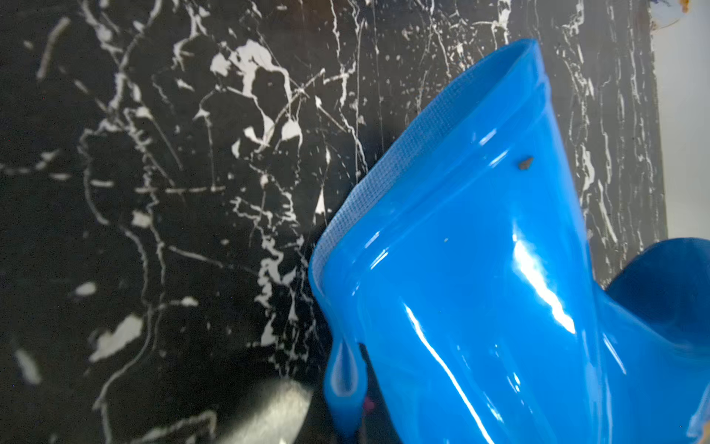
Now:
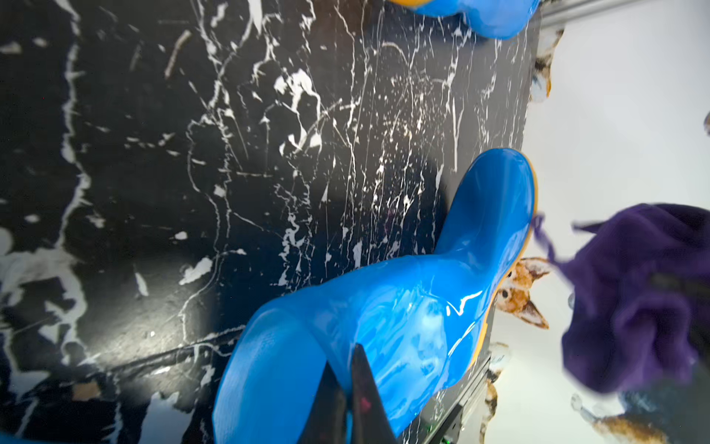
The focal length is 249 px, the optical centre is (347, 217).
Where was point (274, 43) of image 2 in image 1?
[202, 14]
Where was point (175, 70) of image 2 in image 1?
[51, 69]
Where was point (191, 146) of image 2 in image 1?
[88, 163]
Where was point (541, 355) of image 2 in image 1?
out of view
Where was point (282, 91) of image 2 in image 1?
[224, 72]
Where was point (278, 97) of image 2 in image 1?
[219, 80]
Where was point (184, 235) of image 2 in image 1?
[91, 288]
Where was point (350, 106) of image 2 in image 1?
[339, 76]
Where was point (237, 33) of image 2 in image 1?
[142, 10]
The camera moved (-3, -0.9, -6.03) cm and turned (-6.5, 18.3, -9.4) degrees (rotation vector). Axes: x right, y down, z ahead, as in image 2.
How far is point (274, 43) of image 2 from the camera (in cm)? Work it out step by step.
Same point in image 1: (202, 14)
Lens distortion: small, but non-square pixels can throw off triangulation
Depth ≈ 12.5 cm
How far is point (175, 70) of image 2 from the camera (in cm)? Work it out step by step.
Same point in image 1: (51, 69)
Lens distortion: small, but non-square pixels can throw off triangulation
Depth ≈ 9.8 cm
